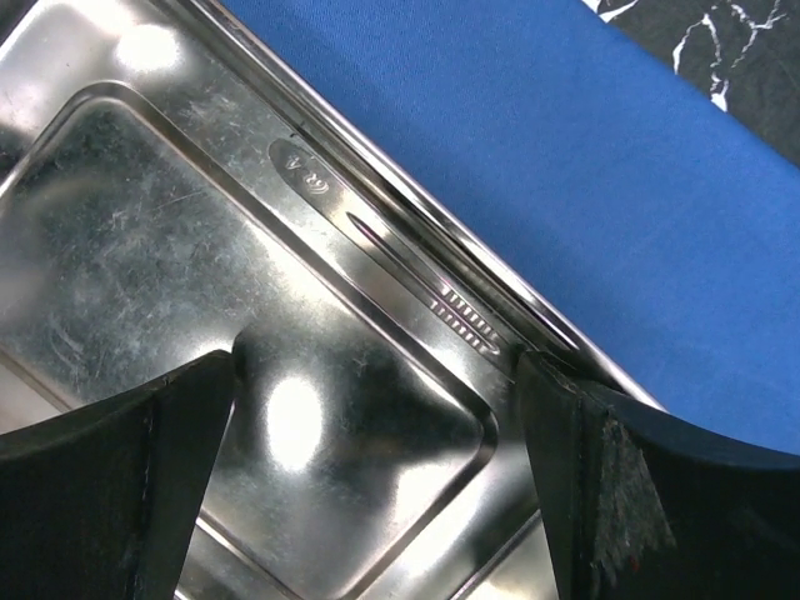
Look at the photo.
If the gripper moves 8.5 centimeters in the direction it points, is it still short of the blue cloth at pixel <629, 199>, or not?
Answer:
No.
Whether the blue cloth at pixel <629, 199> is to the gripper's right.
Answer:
Yes.
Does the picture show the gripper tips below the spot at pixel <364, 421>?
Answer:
No.
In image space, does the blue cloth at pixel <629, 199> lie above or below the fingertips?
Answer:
Above.
